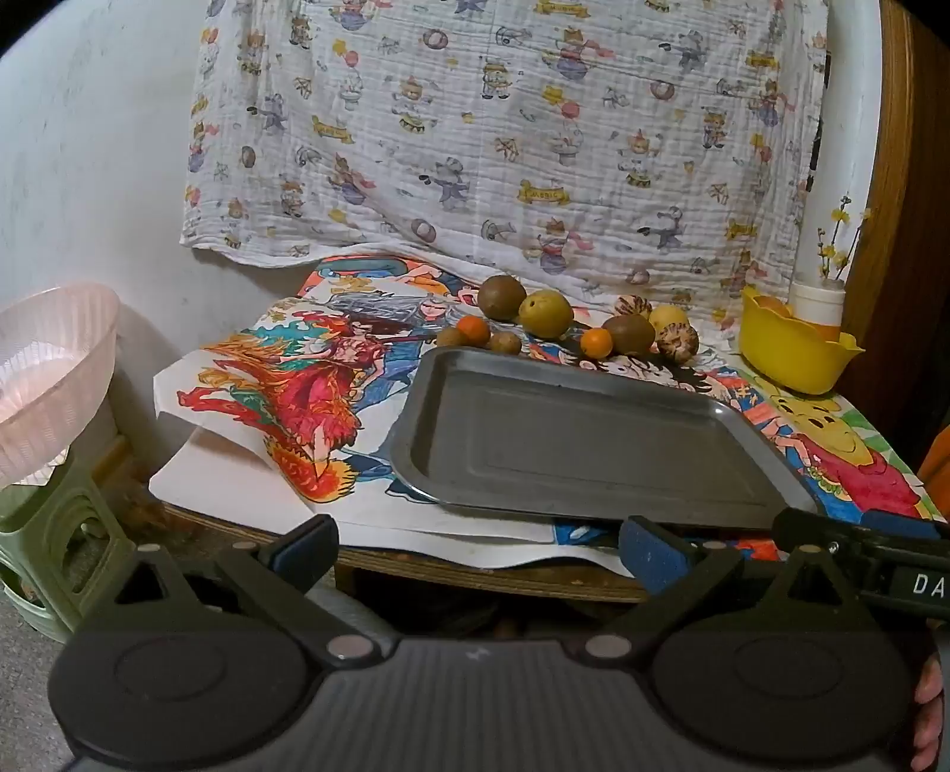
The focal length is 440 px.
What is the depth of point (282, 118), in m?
0.492
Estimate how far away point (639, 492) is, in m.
0.267
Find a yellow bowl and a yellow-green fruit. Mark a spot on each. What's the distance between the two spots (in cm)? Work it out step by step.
Yellow bowl: at (793, 351), depth ≈ 46.6 cm
Yellow-green fruit: at (547, 314), depth ≈ 45.0 cm
Offset in the image plane ≈ 34.2 cm
Depth offset = 46.6 - 45.0 = 1.6 cm
Distance = √(offset in the image plane² + depth offset²) = √(34.2² + 1.6²) = 34.2 cm
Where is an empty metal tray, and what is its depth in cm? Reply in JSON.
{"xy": [582, 451], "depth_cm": 29.7}
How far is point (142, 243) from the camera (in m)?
0.601
